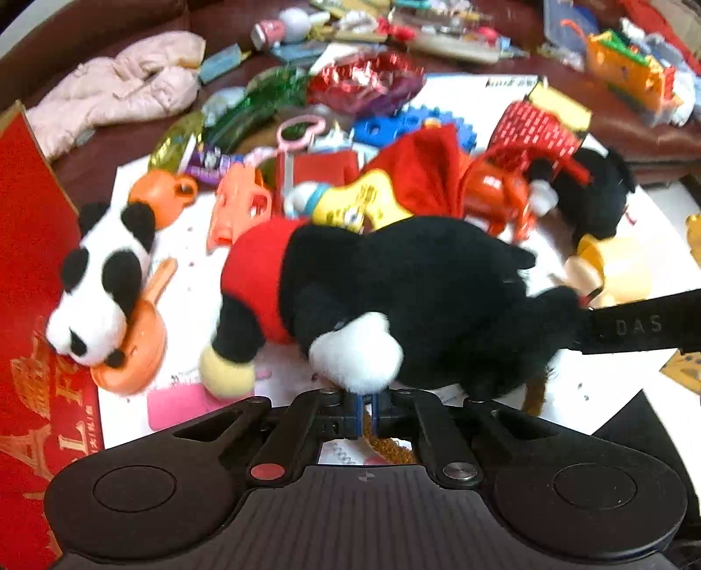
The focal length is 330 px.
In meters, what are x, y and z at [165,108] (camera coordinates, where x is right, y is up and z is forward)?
(-0.412, 0.391, 0.504)

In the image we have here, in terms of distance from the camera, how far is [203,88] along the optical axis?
0.60 metres

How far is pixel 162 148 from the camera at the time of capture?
346mm

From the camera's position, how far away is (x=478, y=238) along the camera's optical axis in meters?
0.15

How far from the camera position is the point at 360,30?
0.62 m

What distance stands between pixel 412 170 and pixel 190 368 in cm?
24.7

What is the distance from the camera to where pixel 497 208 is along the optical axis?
297 mm

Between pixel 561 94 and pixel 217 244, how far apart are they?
3.036 feet

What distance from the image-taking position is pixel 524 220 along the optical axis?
0.883 feet

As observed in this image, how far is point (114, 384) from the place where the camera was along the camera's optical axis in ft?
0.69

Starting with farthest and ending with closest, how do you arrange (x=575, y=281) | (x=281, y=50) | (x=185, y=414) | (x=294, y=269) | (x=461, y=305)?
(x=281, y=50)
(x=575, y=281)
(x=185, y=414)
(x=294, y=269)
(x=461, y=305)

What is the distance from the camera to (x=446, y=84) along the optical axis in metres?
0.46

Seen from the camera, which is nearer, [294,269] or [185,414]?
[294,269]

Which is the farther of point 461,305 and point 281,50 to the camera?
point 281,50

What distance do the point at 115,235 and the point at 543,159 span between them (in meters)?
0.42

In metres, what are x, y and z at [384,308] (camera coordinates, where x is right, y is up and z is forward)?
(0.009, -0.005, 0.142)

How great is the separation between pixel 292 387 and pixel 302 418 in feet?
0.53

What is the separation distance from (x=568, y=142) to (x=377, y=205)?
229mm

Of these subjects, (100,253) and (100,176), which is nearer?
(100,253)

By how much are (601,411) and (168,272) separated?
1.396ft

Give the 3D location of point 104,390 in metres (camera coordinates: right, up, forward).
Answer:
(-0.245, -0.088, 0.228)

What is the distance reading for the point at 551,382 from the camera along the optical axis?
9.46 inches

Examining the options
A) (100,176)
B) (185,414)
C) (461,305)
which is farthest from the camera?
(100,176)
